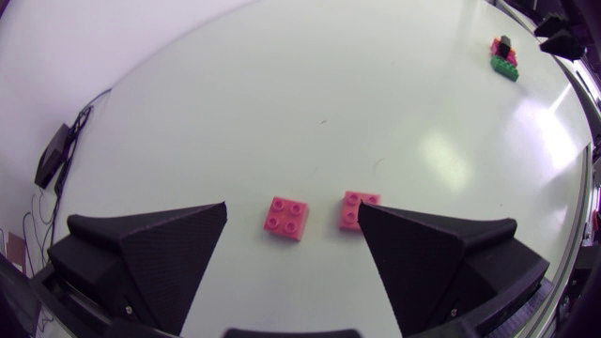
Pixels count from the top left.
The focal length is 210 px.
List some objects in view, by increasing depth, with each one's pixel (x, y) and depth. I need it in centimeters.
pink toy brick: [348, 221], 16.9 cm
pink toy brick: [286, 218], 17.8 cm

